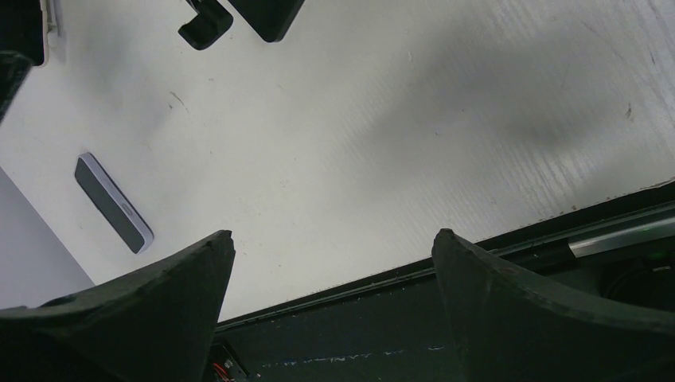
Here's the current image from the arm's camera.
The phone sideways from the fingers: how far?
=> Left 29.9 cm
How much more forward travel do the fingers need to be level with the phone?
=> Approximately 19.7 cm
